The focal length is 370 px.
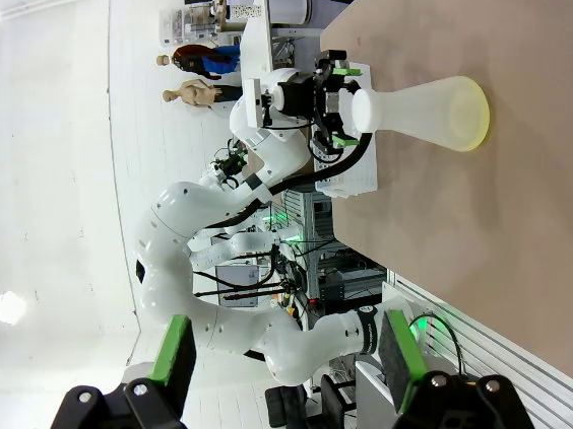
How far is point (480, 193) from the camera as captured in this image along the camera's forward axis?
0.45 m

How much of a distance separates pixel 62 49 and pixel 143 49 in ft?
3.78

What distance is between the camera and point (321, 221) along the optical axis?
2012 millimetres

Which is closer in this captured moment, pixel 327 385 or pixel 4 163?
pixel 327 385

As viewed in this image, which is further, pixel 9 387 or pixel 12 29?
pixel 12 29

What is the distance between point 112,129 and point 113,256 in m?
1.66

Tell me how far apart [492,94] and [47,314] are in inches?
214.36

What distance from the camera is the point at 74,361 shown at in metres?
3.87

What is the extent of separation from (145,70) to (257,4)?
313.5 centimetres

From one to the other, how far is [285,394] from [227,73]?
145.91 inches

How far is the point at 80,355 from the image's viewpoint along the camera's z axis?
13.155ft

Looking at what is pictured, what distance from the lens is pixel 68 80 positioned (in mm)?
3990

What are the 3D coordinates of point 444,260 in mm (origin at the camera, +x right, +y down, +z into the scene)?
(253, 72, 549)

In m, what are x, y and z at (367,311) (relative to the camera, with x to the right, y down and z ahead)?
(0.205, 0.245, 0.892)

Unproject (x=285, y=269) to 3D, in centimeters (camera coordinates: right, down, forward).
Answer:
(-0.2, 34.5, 230.0)

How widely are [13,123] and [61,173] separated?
40.69 inches

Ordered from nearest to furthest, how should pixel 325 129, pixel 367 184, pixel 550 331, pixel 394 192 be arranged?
pixel 550 331 < pixel 325 129 < pixel 394 192 < pixel 367 184

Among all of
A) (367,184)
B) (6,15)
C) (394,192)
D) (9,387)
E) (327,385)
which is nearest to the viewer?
(394,192)

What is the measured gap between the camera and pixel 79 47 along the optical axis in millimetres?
3971

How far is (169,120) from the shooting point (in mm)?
4492

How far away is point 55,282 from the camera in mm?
4221

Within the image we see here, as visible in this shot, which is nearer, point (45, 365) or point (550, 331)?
point (550, 331)

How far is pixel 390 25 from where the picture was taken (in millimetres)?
604
